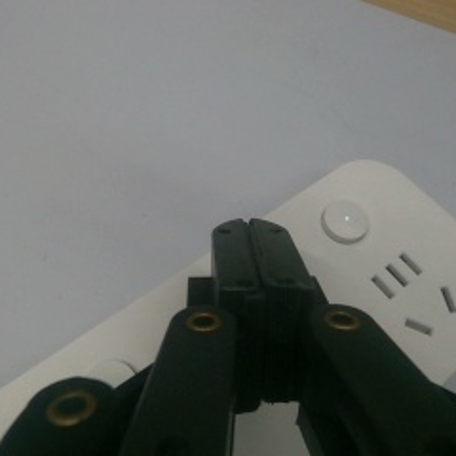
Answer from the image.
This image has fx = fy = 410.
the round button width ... 1.4 cm
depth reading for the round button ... 12.7 cm
